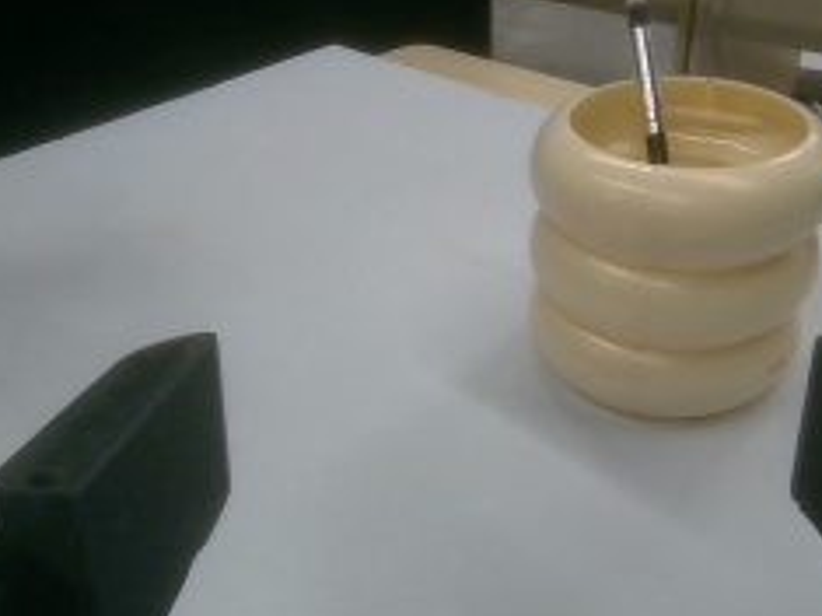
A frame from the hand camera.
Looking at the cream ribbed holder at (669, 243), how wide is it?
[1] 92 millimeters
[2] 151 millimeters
[1] 92 millimeters
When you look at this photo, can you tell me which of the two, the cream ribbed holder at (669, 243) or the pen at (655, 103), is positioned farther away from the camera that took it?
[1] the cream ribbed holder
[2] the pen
[2] the pen
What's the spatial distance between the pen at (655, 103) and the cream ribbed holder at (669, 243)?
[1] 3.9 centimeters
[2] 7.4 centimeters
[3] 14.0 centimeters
[2] 7.4 centimeters
